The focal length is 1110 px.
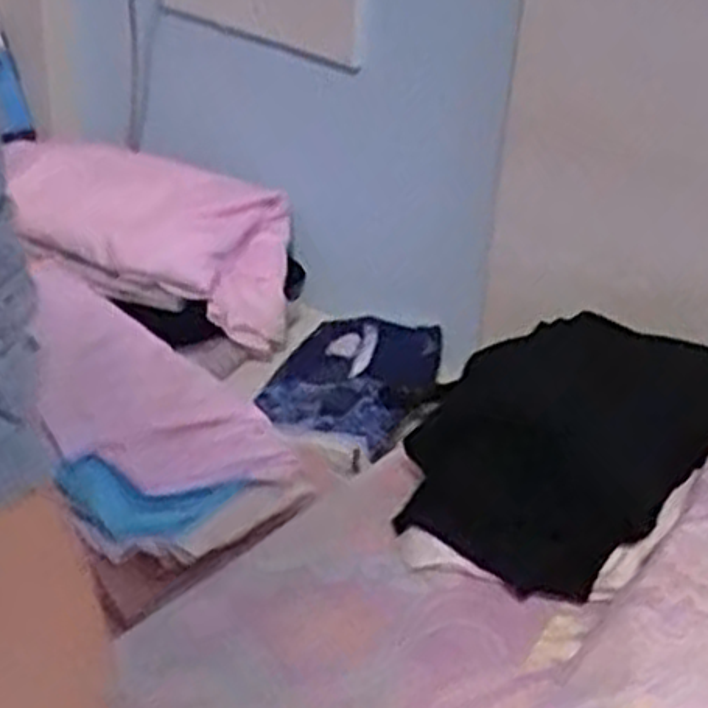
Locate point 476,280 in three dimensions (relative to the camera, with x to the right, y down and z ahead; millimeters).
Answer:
(98, -58, 881)

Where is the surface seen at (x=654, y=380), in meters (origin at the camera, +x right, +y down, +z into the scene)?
(0.188, 0.017, 0.683)

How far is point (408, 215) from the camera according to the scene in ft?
2.995

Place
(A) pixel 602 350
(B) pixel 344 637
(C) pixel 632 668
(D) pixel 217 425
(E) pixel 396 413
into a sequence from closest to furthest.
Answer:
(C) pixel 632 668 < (B) pixel 344 637 < (A) pixel 602 350 < (D) pixel 217 425 < (E) pixel 396 413

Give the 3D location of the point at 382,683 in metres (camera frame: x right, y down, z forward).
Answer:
(0.014, 0.169, 0.567)

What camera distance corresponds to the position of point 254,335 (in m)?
0.936

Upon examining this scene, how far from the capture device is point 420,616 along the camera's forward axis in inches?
23.69

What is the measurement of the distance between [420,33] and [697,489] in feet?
1.392

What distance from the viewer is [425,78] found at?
0.851 m

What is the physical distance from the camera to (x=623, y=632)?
0.519 m

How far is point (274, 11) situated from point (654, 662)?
0.635 meters

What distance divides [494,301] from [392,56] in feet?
0.680

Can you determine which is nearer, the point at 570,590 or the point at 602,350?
the point at 570,590

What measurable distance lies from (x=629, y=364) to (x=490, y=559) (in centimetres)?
16.5

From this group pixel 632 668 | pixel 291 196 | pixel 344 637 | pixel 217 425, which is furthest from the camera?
pixel 291 196

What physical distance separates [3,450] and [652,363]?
0.477 meters

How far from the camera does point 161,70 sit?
1.020 m

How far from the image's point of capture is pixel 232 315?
3.066ft

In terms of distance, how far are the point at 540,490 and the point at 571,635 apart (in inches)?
3.30

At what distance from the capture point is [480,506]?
2.070 feet

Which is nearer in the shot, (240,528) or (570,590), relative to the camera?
(570,590)

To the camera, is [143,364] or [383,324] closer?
[143,364]

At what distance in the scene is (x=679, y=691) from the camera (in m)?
0.481
